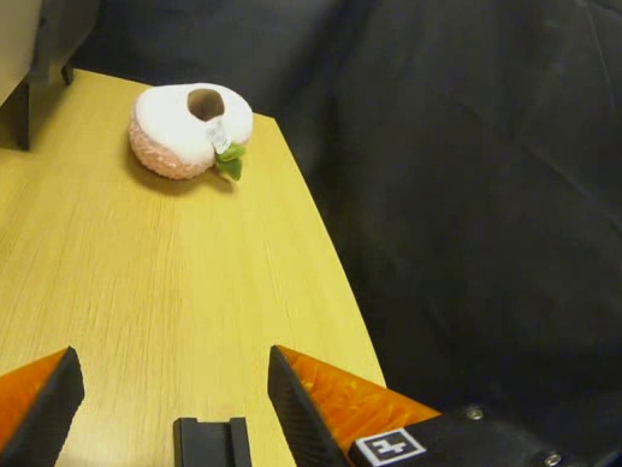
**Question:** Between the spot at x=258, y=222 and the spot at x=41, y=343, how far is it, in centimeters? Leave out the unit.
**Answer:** 30.0

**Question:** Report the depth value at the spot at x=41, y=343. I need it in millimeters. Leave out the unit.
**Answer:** 216

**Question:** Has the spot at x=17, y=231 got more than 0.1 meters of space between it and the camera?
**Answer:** yes

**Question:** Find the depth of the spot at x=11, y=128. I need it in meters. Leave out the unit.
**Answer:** 0.352

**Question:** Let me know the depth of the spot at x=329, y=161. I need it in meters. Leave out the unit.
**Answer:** 0.923

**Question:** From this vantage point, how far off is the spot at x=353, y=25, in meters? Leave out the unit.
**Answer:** 0.815

